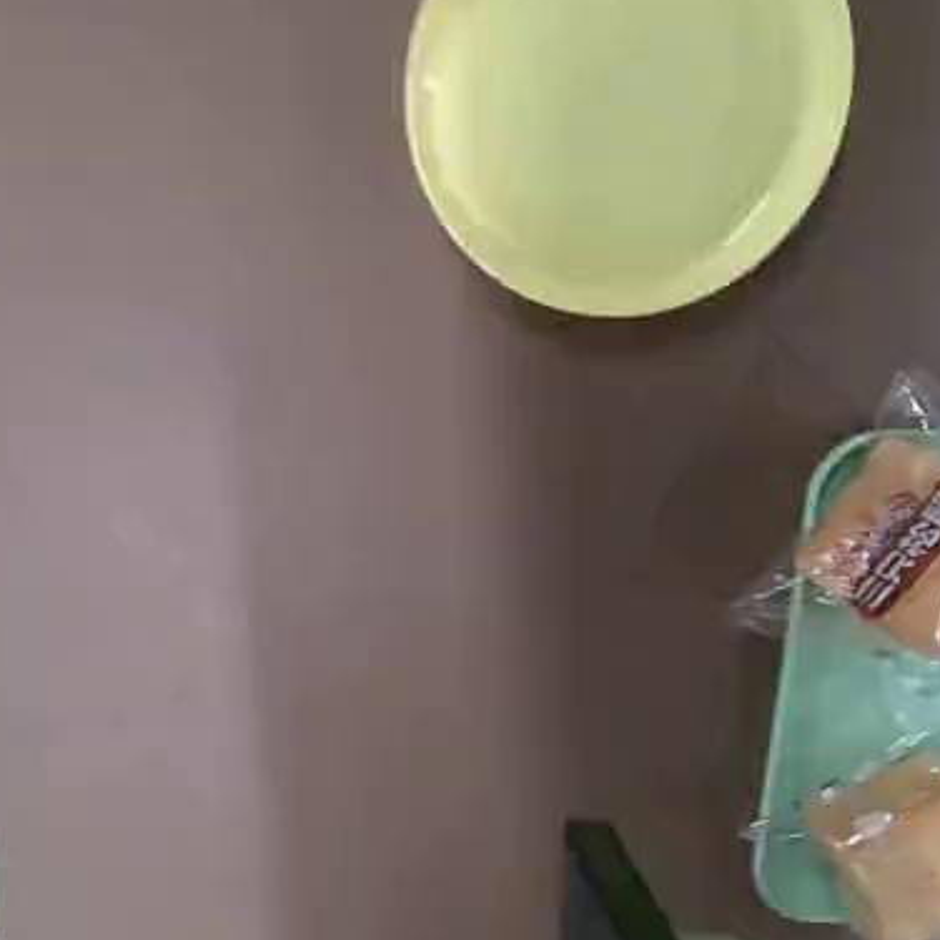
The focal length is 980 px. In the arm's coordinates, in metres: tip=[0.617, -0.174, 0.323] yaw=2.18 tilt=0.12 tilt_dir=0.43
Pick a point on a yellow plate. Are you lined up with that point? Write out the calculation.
Yellow plate: pixel (632, 68)
Going straight down, the gripper lands at: (340, 462)
Offset right in the image ≈ 0.127 m
Offset up in the image ≈ 0.175 m
Image right, in the arm's axes = (cos(yaw), sin(yaw)) = (cos(2.18), sin(2.18)) = (-0.572, 0.820)
Image up, in the arm's axes = (-sin(yaw), cos(yaw)) = (-0.820, -0.572)
Move = offset right · image right + offset up · image up = 0.127 · (-0.572, 0.820) + 0.175 · (-0.820, -0.572) = (-0.216, 0.004) m
Target = tip + move = (0.617, -0.174) + (-0.216, 0.004) = (0.401, -0.170) m
Length of the move = √((-0.216)² + 0.004²) = 0.216 m
Lined up (within 0.02 m)? 0.216 ≥ 0.02, so no
